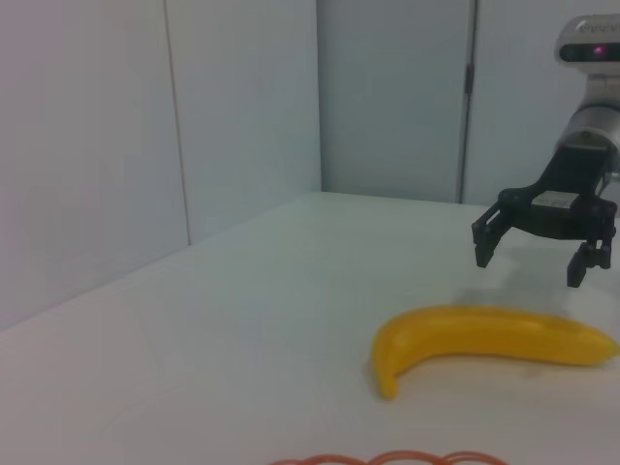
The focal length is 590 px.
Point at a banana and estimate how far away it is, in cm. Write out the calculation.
Position in the image: (420, 334)
Opposite edges: (372, 359), (582, 324)
Size in the image = √((582 − 372)² + (359 − 324)²) = 213 px
Actual size ≈ 16.4 cm
Depth = focal length × actual size / size in the image = 590 × 16.4 / 213 = 45.4 cm
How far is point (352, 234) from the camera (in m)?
0.77
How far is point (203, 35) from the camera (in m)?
0.72
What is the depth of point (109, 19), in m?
0.59
